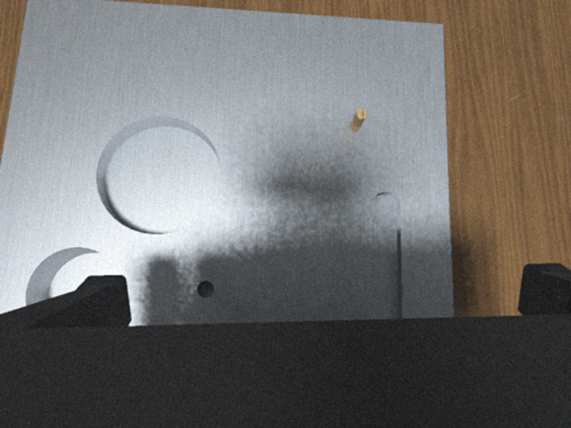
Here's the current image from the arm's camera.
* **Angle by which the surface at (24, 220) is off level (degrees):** 0
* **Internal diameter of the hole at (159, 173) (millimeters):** 46
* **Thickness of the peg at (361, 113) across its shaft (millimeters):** 4
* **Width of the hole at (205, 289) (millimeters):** 6
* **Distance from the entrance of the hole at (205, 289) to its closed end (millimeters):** 12
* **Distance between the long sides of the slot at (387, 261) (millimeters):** 11
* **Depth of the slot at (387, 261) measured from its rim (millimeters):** 5
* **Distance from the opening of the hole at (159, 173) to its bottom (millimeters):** 10
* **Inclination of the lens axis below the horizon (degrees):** 78
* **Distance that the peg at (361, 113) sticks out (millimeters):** 13
